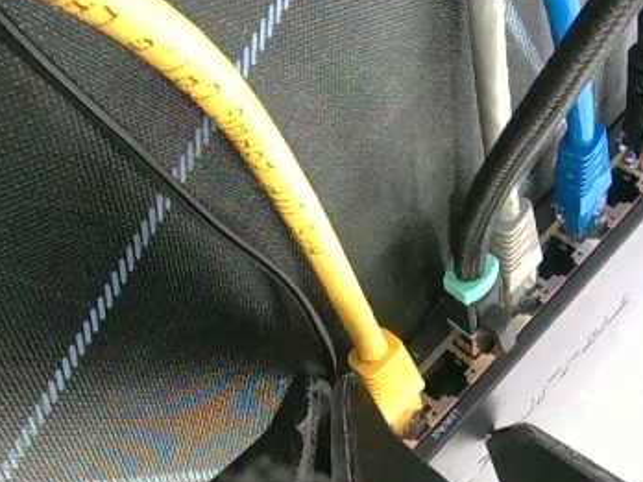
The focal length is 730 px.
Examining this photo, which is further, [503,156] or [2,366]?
[503,156]

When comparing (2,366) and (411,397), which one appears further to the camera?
(411,397)

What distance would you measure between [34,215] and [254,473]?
4.2cm

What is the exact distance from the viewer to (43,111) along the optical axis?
8.2cm

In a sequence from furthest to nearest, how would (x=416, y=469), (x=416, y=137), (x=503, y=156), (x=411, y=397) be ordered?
(x=411, y=397)
(x=416, y=137)
(x=503, y=156)
(x=416, y=469)

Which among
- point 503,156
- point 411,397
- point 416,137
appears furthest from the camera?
point 411,397

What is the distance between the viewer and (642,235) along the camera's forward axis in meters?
0.198

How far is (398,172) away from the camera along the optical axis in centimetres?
14.1

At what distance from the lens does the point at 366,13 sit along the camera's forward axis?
11.1cm

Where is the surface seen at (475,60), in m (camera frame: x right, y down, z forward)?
(0.027, -0.031, 0.128)

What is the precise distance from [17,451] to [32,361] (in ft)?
0.056

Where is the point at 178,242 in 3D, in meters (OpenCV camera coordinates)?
(-0.021, 0.000, 0.107)

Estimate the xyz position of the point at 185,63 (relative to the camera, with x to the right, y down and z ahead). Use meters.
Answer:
(-0.015, -0.020, 0.084)

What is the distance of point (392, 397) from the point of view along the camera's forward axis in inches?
6.09

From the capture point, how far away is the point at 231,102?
0.303ft

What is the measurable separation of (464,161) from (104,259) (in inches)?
3.40

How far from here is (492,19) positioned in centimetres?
12.1

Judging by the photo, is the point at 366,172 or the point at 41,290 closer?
the point at 41,290

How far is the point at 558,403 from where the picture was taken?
0.241 m

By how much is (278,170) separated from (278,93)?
1.1 cm

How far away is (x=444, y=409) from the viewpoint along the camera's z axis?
0.172 metres

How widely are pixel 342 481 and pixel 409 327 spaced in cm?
9.6

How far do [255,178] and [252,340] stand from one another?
0.130 feet
